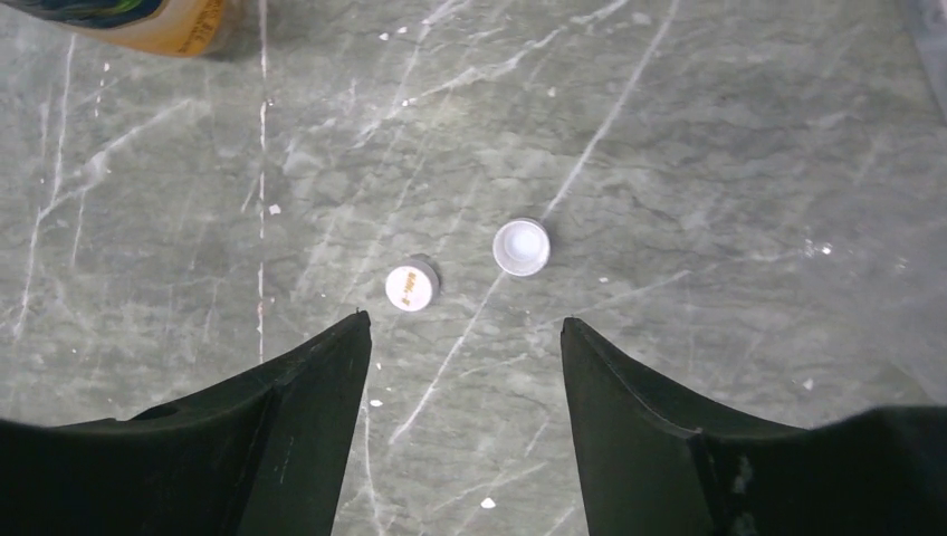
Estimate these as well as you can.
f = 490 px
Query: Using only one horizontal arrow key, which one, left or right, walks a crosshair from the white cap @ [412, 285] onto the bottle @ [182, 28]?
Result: left
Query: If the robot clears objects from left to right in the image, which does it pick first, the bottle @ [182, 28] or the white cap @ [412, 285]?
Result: the bottle
